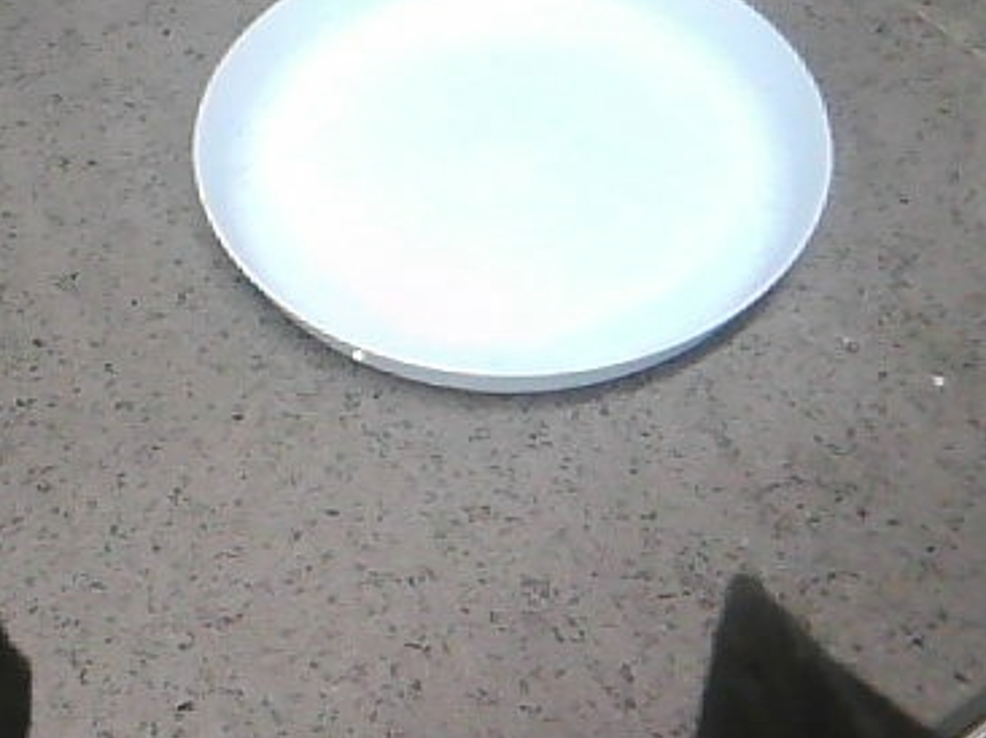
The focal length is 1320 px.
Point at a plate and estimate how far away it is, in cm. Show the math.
Position in the image: (507, 160)
Endpoints: (195, 162), (831, 162)
Span in the image = 831 - 195 = 636 px
Physical span ~ 18.1 cm
Distance = focal length * physical span / span in the image = 1320 * 18.1 / 636 = 37.6 cm
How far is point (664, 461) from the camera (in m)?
0.338
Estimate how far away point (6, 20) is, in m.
0.458
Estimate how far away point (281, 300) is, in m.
0.348
